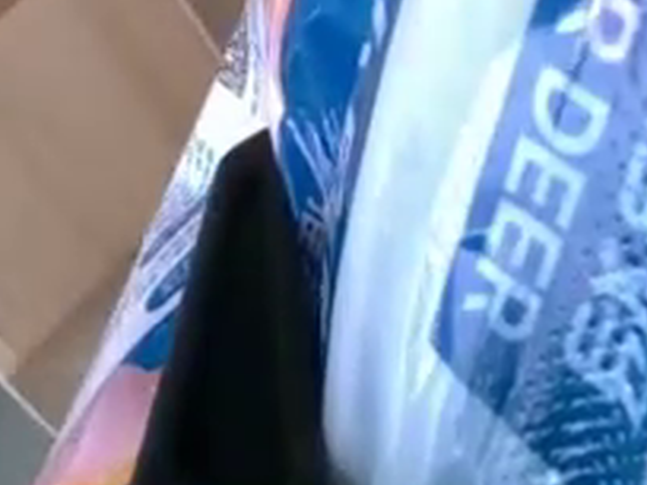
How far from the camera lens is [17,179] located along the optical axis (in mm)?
842

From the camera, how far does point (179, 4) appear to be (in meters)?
0.88

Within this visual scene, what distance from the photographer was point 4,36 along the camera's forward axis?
0.79 m

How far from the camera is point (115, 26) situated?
85.2 centimetres

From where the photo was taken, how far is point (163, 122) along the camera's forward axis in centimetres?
91.0

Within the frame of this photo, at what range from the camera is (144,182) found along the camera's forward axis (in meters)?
0.92
